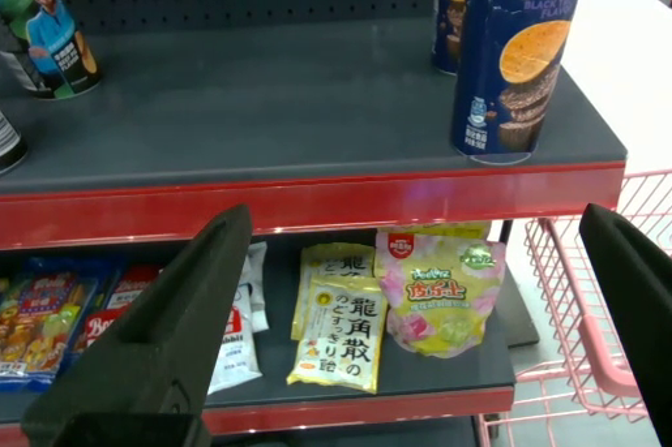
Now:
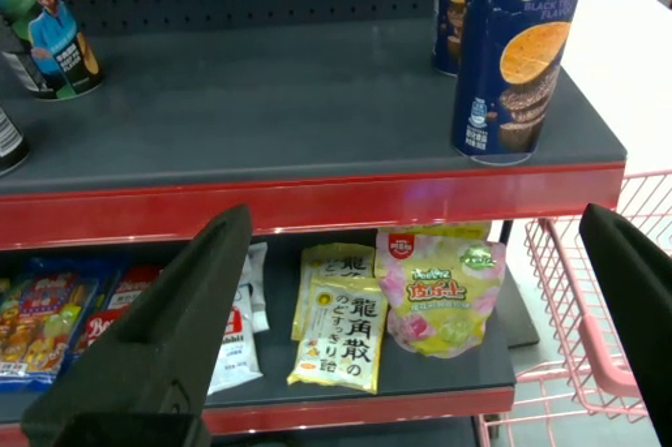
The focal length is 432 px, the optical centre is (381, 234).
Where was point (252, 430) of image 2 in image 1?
[252, 430]
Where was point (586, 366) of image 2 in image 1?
[586, 366]
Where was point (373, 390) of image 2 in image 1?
[373, 390]
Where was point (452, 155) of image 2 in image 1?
[451, 155]
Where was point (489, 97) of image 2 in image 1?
[489, 96]
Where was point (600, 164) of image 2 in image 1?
[600, 164]
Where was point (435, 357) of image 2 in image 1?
[434, 357]
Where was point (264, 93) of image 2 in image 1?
[263, 92]
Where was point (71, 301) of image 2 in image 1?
[70, 301]
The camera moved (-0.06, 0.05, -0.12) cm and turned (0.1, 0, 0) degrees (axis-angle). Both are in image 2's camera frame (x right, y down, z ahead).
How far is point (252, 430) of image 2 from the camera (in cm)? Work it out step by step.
Match in image 1: (252, 430)
Lens distortion: small
Without the rotation = (252, 430) rotated by (-0.1, 0, 0) degrees = (252, 431)
Disparity in y = 431 - 430 = 1 px, too small to triangulate
Depth ~ 63.4 cm
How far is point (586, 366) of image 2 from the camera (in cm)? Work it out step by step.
Match in image 1: (586, 366)
Lens distortion: small
Without the rotation = (586, 366) rotated by (-0.1, 0, 0) degrees = (586, 367)
Disparity in y = 367 - 366 = 1 px, too small to triangulate
Depth ~ 48.1 cm
